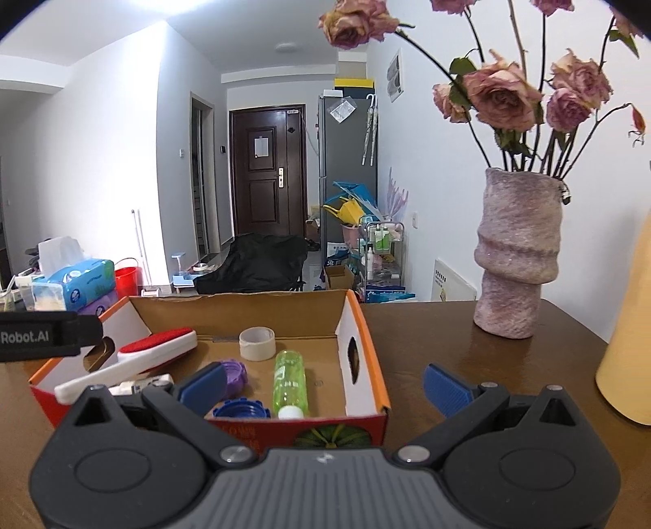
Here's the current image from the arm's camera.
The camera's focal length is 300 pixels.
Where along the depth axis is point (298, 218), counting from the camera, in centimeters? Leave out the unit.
453.9
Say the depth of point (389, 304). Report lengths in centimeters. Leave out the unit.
51.9
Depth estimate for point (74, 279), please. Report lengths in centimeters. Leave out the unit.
33.4
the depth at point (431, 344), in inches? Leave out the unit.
15.5
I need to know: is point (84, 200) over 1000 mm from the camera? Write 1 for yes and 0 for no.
1
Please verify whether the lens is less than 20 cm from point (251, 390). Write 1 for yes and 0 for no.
0
